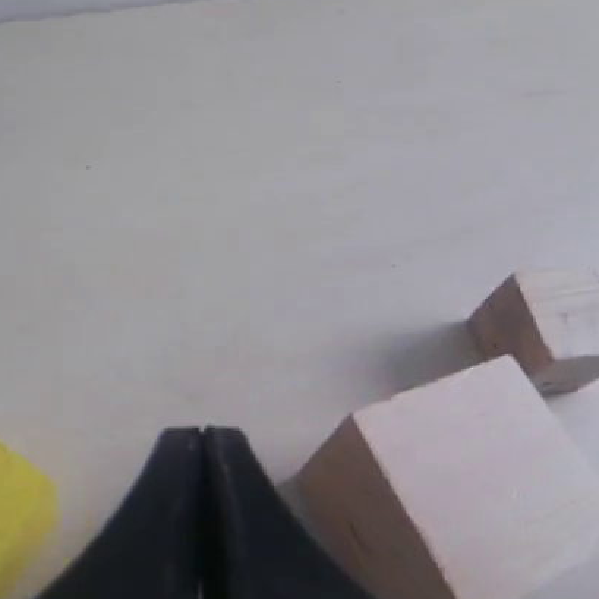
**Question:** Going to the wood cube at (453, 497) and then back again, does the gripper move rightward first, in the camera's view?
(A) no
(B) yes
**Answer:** (B)

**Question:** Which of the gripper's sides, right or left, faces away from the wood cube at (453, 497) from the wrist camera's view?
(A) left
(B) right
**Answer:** (A)

